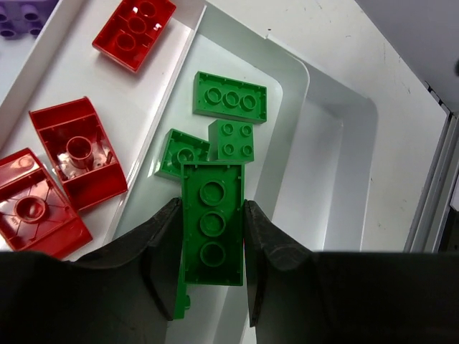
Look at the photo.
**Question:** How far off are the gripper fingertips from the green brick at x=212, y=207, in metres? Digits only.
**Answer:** 0.006

